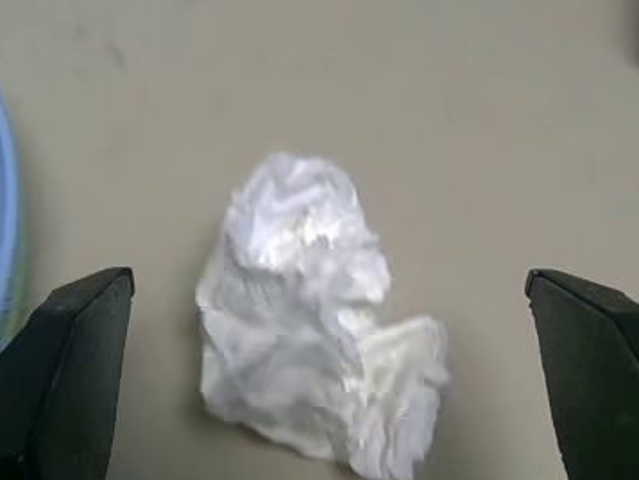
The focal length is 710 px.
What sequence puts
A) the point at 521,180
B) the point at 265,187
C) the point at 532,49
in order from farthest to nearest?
the point at 532,49 → the point at 521,180 → the point at 265,187

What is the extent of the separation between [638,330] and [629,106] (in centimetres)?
14.3

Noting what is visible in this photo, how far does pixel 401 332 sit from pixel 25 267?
0.310 ft

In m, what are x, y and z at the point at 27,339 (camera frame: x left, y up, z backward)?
(0.039, -0.013, -0.091)

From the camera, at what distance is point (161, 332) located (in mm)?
167

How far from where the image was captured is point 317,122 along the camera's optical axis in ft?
0.673

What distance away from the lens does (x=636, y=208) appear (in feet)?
0.648

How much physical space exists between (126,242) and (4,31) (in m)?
0.090

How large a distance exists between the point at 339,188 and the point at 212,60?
84 millimetres

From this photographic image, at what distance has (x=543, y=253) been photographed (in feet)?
0.616

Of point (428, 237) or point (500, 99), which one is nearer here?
point (428, 237)

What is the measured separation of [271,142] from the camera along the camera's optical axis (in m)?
0.200

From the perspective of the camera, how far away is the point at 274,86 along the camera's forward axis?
21.1 cm

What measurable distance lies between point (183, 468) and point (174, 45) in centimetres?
13.0

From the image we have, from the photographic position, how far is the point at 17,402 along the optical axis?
0.080 meters

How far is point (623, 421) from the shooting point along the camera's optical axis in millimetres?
91

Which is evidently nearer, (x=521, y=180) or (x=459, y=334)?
(x=459, y=334)

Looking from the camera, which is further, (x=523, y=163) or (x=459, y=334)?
(x=523, y=163)

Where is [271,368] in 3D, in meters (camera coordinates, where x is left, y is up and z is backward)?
(0.010, -0.026, -0.142)

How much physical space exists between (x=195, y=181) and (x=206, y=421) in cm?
6.7

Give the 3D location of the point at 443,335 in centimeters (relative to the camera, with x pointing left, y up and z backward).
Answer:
(-2.8, -2.1, -15.8)

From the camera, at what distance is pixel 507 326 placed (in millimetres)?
176

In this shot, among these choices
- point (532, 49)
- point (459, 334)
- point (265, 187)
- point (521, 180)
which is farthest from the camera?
point (532, 49)
